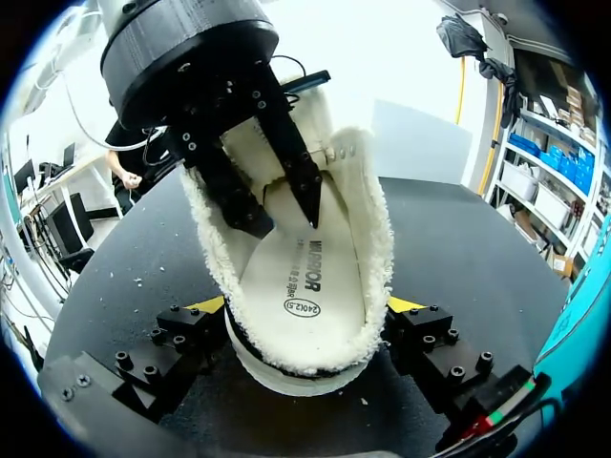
<question>Does the camera see pixel (205, 289) from a shorter distance than pixel (430, 246)?
(a) No
(b) Yes</question>
<answer>(b)</answer>
<question>Kindly provide the distance between pixel (205, 289) and pixel (263, 342).
(a) 11.9 cm
(b) 5.1 cm
(c) 7.8 cm
(d) 18.1 cm</question>
<answer>(c)</answer>
<question>Give the depth of pixel (459, 283) relative to the camera.
(a) 13.6 cm
(b) 79.8 cm
(c) 24.6 cm
(d) 44.3 cm</question>
<answer>(a)</answer>
<question>Distance of pixel (263, 342) from camera < 9 cm?
(a) No
(b) Yes</question>
<answer>(b)</answer>
<question>How far from the camera would you say pixel (158, 310) is?
(a) 41.1 cm
(b) 20.4 cm
(c) 10.2 cm
(d) 5.1 cm</question>
<answer>(c)</answer>
<question>Give me the depth of pixel (252, 243).
(a) 38.6 cm
(b) 18.7 cm
(c) 13.0 cm
(d) 26.9 cm</question>
<answer>(c)</answer>
<question>Tell me how far into the scene pixel (171, 258) sits, measured from the camera.
(a) 10.3 cm
(b) 14.5 cm</question>
<answer>(b)</answer>
<question>Distance between pixel (171, 258) and pixel (252, 243) please
(a) 8.4 cm
(b) 5.9 cm</question>
<answer>(a)</answer>
